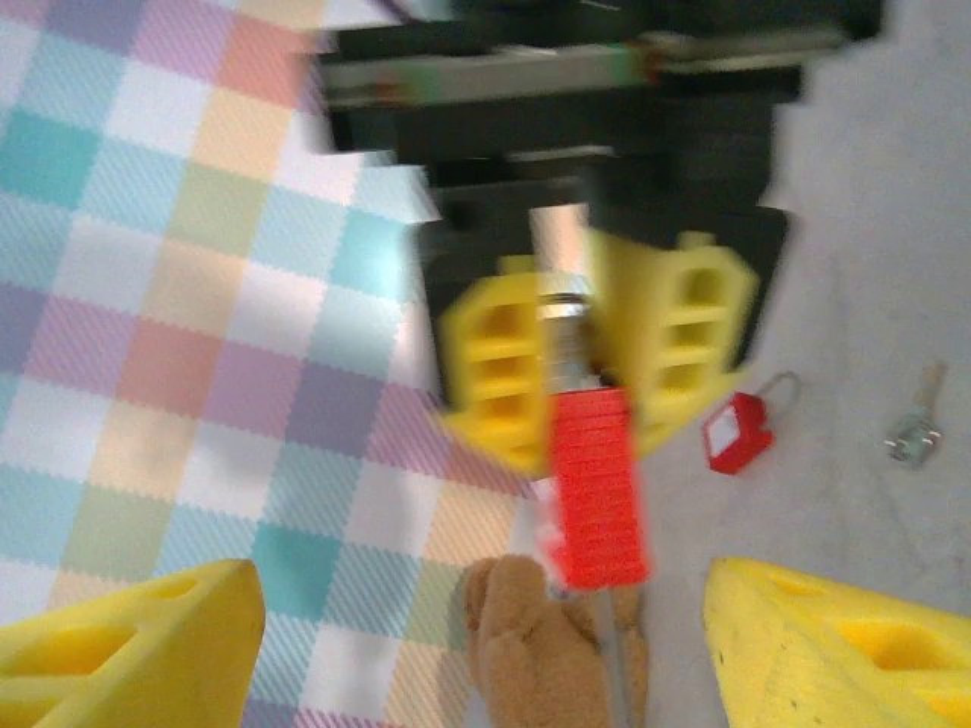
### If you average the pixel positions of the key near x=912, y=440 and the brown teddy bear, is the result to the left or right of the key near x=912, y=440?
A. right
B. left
B.

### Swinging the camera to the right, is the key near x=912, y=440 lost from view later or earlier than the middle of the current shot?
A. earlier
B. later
B.

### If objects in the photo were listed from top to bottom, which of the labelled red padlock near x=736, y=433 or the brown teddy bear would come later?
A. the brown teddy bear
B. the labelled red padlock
A.

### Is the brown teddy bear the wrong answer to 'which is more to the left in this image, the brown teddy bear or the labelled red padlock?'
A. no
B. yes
A.

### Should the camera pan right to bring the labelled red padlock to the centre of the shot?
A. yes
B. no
A.

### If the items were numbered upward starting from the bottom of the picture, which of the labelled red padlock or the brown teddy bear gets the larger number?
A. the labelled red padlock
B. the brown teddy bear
A.

